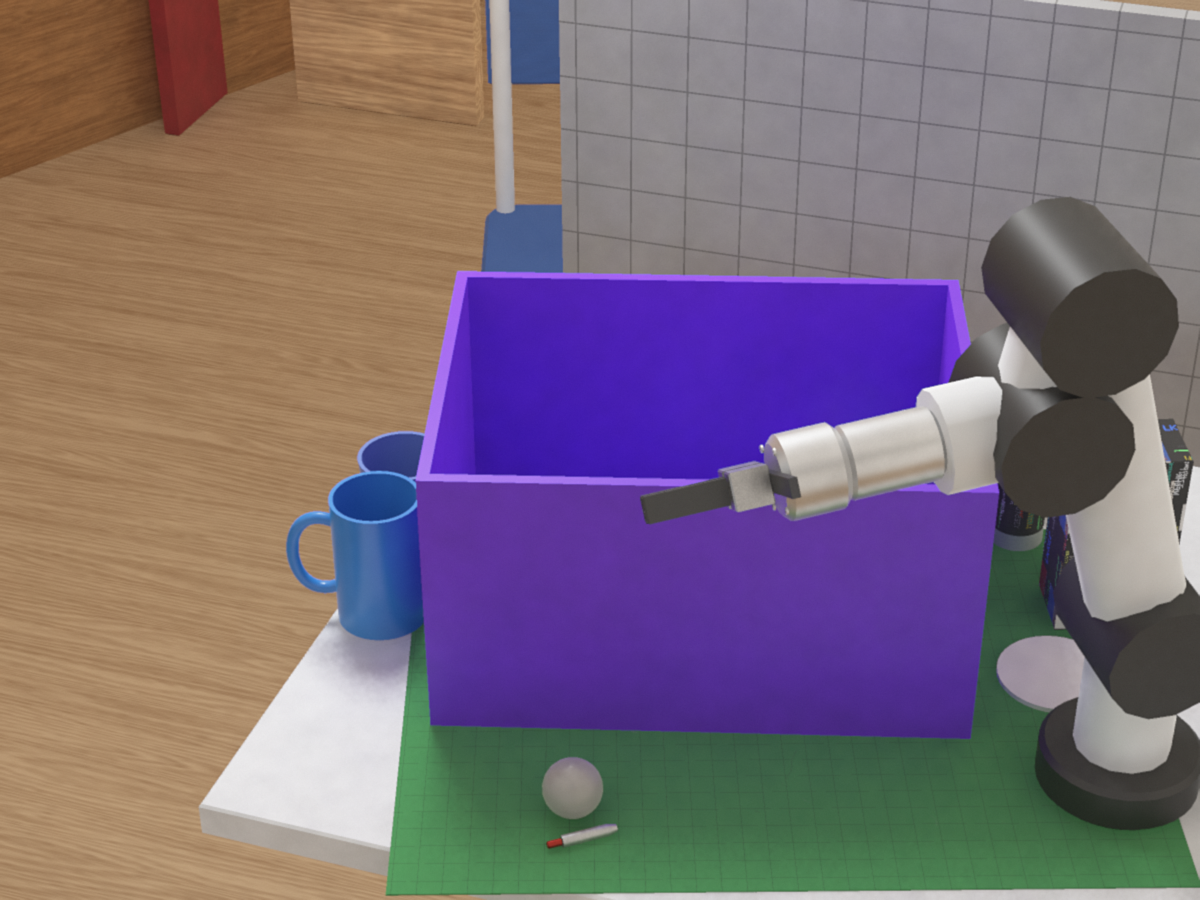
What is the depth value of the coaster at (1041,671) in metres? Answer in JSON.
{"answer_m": 1.69}
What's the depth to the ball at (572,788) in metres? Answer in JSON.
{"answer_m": 1.53}
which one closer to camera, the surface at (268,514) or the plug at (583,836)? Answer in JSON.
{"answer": "plug at (583,836)"}
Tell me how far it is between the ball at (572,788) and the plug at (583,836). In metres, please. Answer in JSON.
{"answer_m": 0.03}
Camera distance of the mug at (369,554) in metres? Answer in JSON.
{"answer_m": 1.68}
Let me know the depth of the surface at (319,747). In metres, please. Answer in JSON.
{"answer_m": 1.63}
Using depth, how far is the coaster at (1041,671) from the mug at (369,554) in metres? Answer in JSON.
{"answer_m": 0.52}
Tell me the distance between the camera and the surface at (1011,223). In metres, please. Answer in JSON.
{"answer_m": 1.37}
